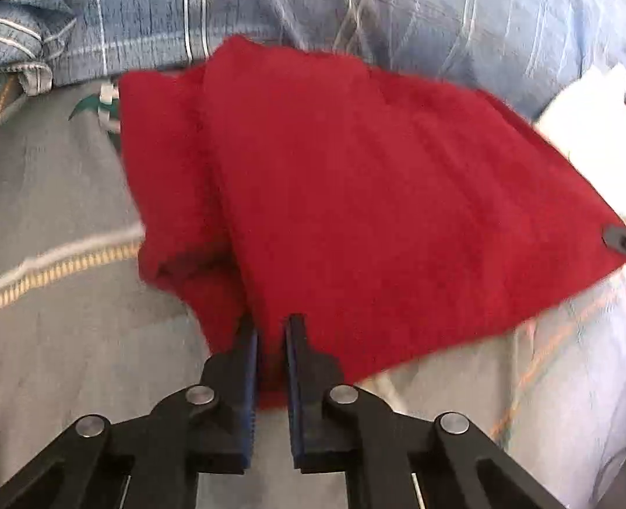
Comparing the spot at pixel x=464, y=322 and the spot at pixel x=428, y=185, the more distant object is the spot at pixel x=428, y=185.
Seen from the camera, the red garment at x=363, y=199 lies at a depth of 0.193 metres.
Between the spot at pixel x=375, y=287 and the spot at pixel x=277, y=494, the lens is nearest to the spot at pixel x=277, y=494.
The spot at pixel x=284, y=119 has a depth from the camera of 0.196 metres.
